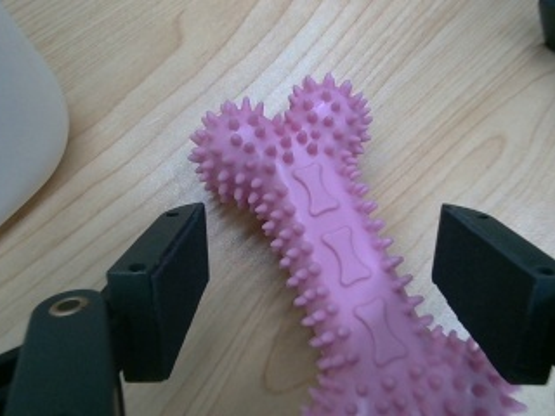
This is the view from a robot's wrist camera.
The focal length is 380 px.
Question: What's the range from the camera to point (x=151, y=58) (millimeters)? Tell me briefly.
Answer: The z-distance from the camera to point (x=151, y=58) is 151 mm.

Question: Does the photo show a pink spiked bone toy? Reply YES or NO.
Answer: YES

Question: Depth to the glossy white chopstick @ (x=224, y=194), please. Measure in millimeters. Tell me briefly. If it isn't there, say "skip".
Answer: skip

Question: checking depth order, point (x=399, y=311) or point (x=170, y=19) nearer the camera? Tell me briefly.
Answer: Depth-wise, of point (x=399, y=311) and point (x=170, y=19), the nearer is point (x=399, y=311).

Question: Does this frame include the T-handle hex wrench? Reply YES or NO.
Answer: NO

